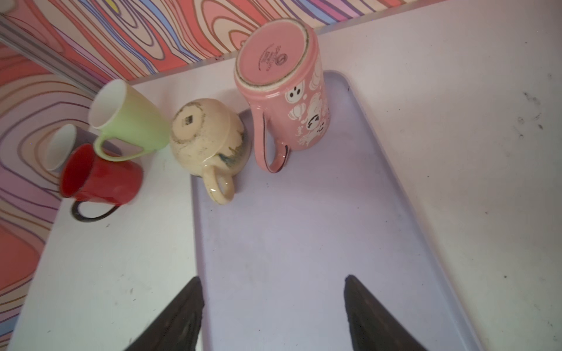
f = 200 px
the pink ghost-print mug breadth (mm): 81
estimated depth of the lilac tray (mm): 237
the pink ghost-print mug depth estimate (mm): 179
